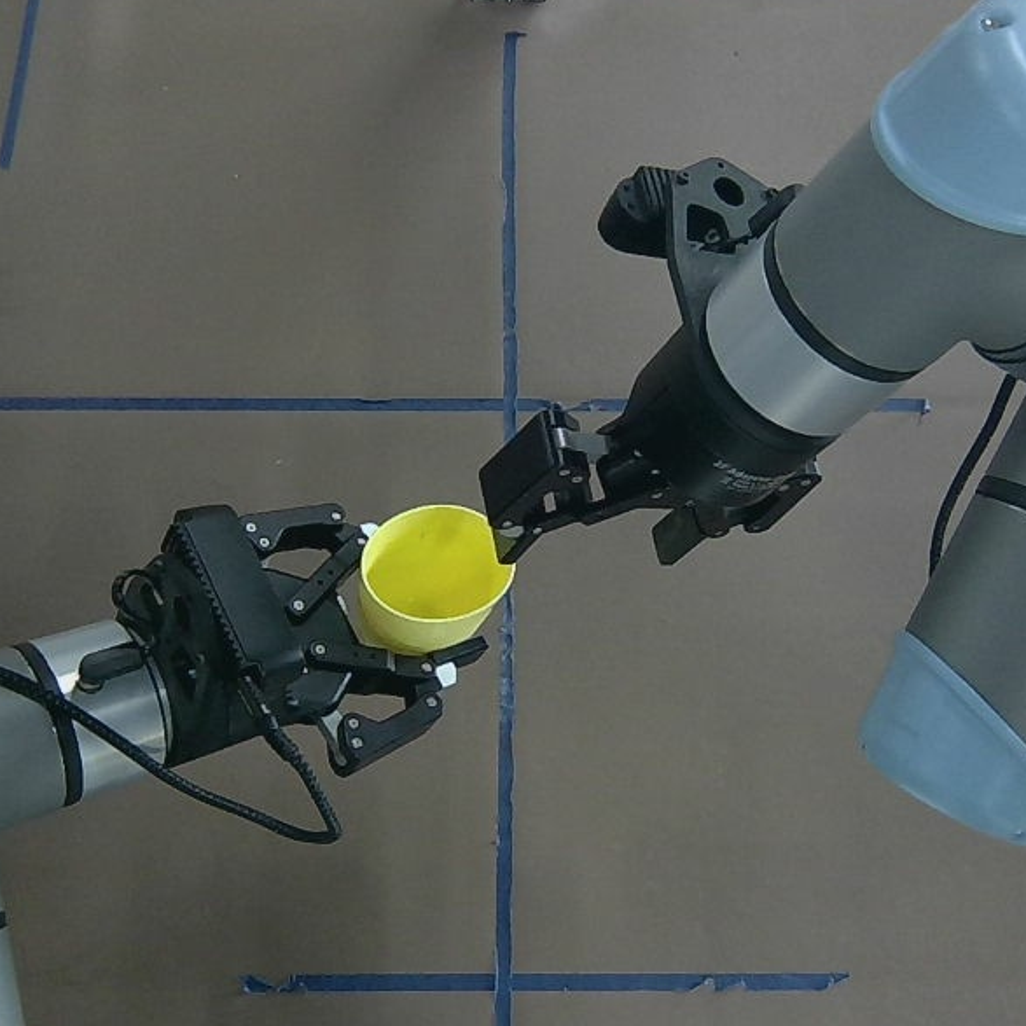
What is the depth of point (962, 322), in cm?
39.7
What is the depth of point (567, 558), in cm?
85.6
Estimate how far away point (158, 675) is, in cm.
53.9
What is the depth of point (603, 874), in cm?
78.0
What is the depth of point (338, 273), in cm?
93.7
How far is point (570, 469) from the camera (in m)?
0.500
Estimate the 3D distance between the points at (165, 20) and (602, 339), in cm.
47.2
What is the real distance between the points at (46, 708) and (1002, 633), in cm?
37.6
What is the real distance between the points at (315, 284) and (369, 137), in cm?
14.0
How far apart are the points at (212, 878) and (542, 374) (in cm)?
41.8
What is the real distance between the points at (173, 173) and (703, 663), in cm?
56.7
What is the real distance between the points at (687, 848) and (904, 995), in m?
0.158
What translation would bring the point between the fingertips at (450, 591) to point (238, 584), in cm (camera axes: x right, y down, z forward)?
-7.7, -0.8, -16.3
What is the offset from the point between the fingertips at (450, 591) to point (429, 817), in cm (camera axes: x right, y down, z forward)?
-2.2, 15.0, 11.8
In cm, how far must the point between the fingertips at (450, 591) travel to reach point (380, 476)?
22.8
